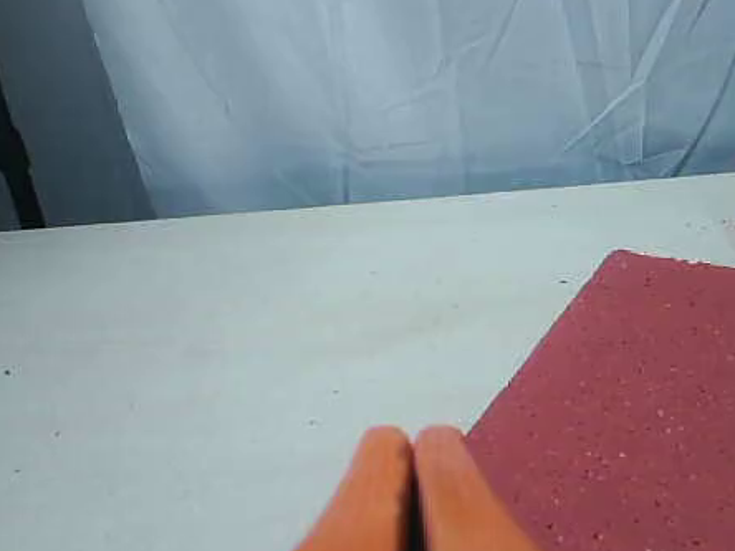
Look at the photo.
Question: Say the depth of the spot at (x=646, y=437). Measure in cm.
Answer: 31.7cm

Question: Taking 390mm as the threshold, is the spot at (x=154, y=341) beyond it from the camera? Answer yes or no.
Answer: yes

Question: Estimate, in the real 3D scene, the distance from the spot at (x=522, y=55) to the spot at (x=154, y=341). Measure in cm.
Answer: 36.7cm

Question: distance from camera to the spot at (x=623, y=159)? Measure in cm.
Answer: 70.1cm

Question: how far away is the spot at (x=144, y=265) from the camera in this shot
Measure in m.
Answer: 0.645m

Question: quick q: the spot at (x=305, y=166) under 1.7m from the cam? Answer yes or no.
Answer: yes

